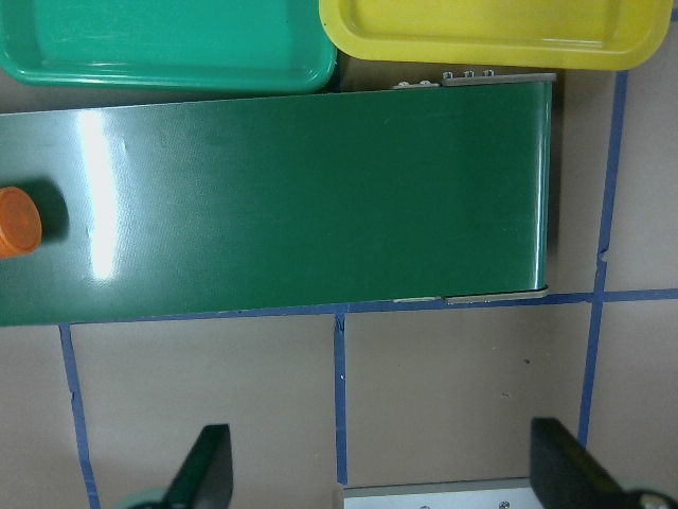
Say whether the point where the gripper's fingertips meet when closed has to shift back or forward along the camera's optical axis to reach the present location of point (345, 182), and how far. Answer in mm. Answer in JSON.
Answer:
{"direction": "forward", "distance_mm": 186}

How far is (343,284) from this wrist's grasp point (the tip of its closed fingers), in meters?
0.205

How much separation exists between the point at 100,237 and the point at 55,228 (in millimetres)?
31

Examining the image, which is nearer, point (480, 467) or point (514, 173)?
point (514, 173)

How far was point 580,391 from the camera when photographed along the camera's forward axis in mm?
474

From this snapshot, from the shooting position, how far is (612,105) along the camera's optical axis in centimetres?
40.7

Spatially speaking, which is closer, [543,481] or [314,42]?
[543,481]

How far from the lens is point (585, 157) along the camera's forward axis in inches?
16.42

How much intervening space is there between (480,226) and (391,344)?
0.151 metres

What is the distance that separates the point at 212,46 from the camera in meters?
0.383

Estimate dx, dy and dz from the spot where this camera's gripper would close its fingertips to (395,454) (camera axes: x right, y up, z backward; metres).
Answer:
(0.042, -0.138, -0.322)

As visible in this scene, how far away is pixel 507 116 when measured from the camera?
0.339m

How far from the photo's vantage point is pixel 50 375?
0.447 m

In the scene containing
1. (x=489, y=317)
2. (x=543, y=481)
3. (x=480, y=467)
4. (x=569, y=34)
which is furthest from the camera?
(x=480, y=467)

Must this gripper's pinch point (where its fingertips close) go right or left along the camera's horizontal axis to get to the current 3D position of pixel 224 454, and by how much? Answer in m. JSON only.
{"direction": "left", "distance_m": 0.044}

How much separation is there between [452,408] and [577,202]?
0.726 ft

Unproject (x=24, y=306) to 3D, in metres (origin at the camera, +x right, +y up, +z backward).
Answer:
(-0.230, -0.038, -0.357)

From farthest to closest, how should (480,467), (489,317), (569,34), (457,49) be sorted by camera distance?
(480,467) → (489,317) → (569,34) → (457,49)

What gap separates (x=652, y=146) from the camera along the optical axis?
41.7 centimetres

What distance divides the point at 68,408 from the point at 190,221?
0.247m

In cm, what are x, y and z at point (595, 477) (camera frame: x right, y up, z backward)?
(5.8, -5.1, -11.1)

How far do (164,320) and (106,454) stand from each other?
152 mm

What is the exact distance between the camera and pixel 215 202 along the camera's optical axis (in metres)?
0.347

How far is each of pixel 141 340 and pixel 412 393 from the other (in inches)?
9.99

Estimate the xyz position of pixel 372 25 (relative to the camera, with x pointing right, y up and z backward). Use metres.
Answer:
(0.024, 0.178, -0.384)

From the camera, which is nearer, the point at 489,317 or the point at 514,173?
the point at 514,173

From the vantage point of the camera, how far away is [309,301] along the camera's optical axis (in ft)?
1.192
